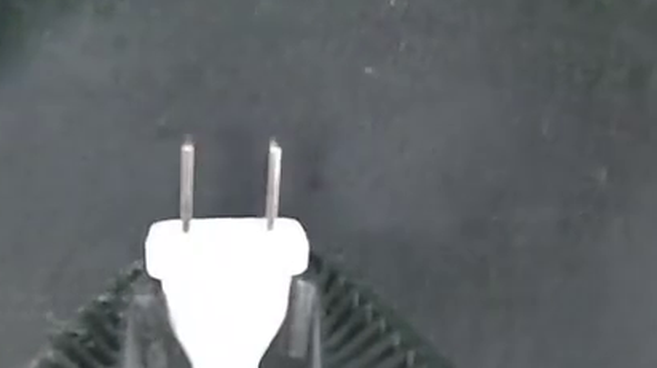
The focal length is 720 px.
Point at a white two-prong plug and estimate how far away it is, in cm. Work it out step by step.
Position in the image: (224, 270)
Opposite edges: (147, 268), (286, 313)
Span in the image = sqrt((286 - 147)^2 + (313 - 268)^2) = 146 px
Physical span: about 2.3 cm
Depth = focal length * physical span / span in the image = 720 * 2.3 / 146 = 11.3 cm
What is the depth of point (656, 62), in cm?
13.8
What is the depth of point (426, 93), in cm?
12.9
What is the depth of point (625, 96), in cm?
13.9
